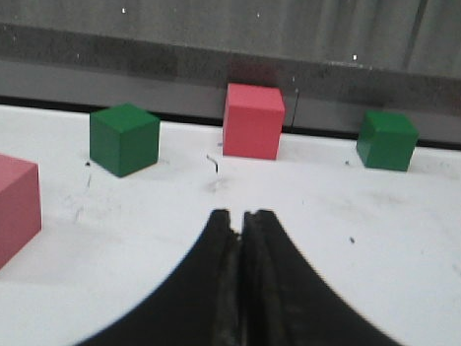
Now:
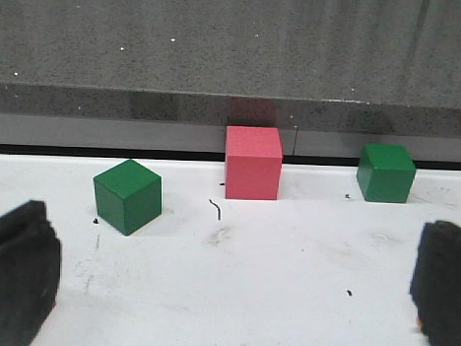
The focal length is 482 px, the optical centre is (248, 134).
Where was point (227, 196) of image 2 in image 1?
[224, 153]
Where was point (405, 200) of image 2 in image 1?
[405, 169]
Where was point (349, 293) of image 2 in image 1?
[351, 241]
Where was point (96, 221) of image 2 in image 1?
[88, 164]
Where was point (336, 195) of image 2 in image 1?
[336, 161]
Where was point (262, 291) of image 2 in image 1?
hidden
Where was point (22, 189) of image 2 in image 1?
[11, 133]
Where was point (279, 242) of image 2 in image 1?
[278, 194]
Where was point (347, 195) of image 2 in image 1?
[347, 162]
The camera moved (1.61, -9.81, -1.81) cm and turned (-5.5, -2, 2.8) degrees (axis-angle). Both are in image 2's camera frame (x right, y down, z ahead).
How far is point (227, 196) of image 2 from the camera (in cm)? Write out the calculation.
In image 1: (224, 153)
Lens distortion: small
Without the rotation = (224, 153) rotated by (5.5, 2, -2.8) degrees = (241, 107)
Shift in y = 107 − 196 = -89 px
Pixels from centre = 107 − 134 = -27 px
Depth = (focal length × move down − pixels from centre × move ahead) / shift = (482 × (-9.81) − (-27) × (-1.81)) / (-89) = (-4728.42 − 48.87) / (-89) = -4777.29 / (-89) = 53.7 cm
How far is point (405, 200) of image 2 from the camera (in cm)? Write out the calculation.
In image 1: (405, 169)
Lens distortion: small
Without the rotation = (405, 169) rotated by (5.5, 2, -2.8) degrees = (424, 115)
Shift in y = 115 − 200 = -85 px
Pixels from centre = 115 − 134 = -19 px
Depth = (focal length × move down − pixels from centre × move ahead) / shift = (482 × (-9.81) − (-19) × (-1.81)) / (-85) = (-4728.42 − 34.39) / (-85) = -4762.81 / (-85) = 56.0 cm
